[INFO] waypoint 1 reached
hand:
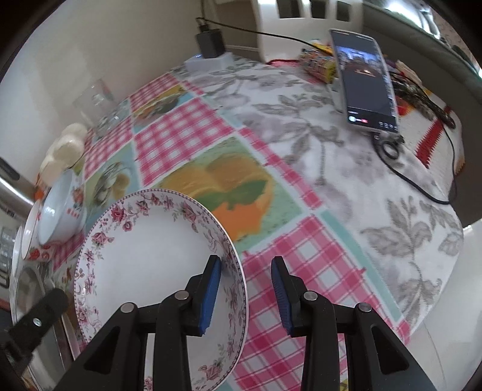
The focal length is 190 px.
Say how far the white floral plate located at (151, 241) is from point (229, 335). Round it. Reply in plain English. About 10 centimetres.
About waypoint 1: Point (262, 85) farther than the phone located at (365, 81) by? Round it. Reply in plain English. Estimated 10 centimetres.
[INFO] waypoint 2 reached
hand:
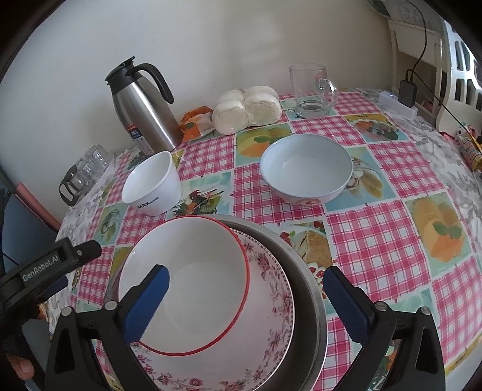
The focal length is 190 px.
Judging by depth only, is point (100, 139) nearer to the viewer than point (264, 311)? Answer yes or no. no
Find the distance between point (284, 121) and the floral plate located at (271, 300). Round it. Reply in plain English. I get 36 centimetres.
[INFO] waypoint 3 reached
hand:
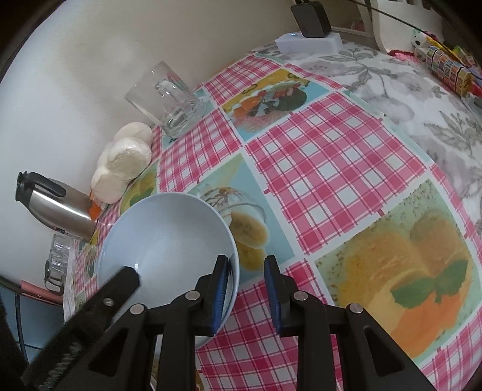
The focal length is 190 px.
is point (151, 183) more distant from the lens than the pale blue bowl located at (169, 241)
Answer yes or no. yes
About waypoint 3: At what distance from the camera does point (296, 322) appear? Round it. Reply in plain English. It's 7 centimetres away.
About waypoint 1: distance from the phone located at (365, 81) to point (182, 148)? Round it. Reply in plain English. Best guess: 24 centimetres.
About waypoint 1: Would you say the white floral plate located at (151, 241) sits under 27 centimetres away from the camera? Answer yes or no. yes
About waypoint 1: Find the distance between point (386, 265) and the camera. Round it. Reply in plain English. 11 centimetres, roughly.
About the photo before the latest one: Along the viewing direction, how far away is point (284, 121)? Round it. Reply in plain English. Close to 37 centimetres.
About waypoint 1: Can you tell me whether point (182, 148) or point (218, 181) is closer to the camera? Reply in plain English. The closer one is point (218, 181).
